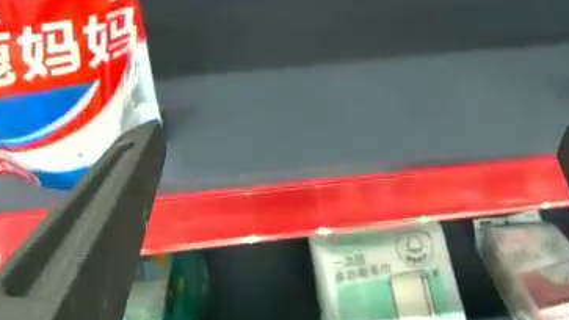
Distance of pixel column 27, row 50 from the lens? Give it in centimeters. Roughly 30.6 cm.
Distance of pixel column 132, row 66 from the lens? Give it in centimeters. Roughly 33.5 cm.
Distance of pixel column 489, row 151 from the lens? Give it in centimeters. Roughly 35.6 cm.
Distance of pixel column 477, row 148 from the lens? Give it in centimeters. Roughly 35.8 cm.
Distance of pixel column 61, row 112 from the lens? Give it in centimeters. Roughly 32.4 cm.
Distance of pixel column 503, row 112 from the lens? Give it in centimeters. Roughly 38.9 cm.
